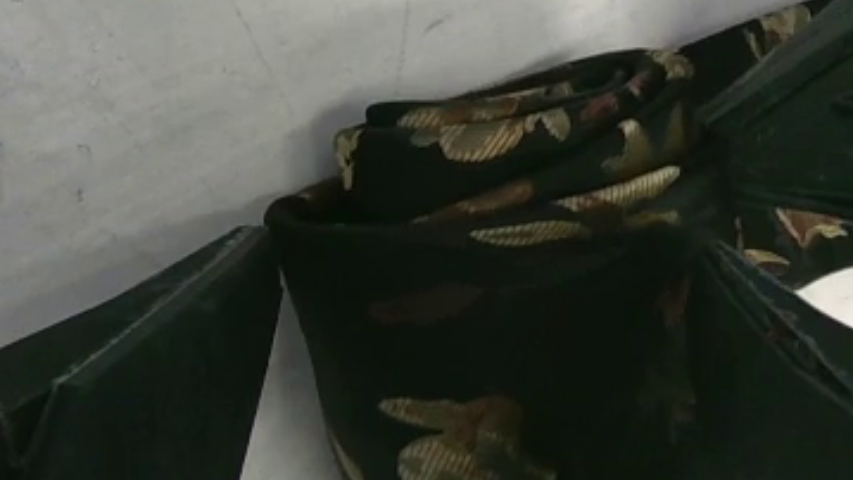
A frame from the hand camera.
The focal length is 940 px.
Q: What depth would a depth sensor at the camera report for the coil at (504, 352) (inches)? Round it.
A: 5 inches
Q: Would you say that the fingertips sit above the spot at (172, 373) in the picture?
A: yes
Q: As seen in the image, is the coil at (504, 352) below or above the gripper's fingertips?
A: below
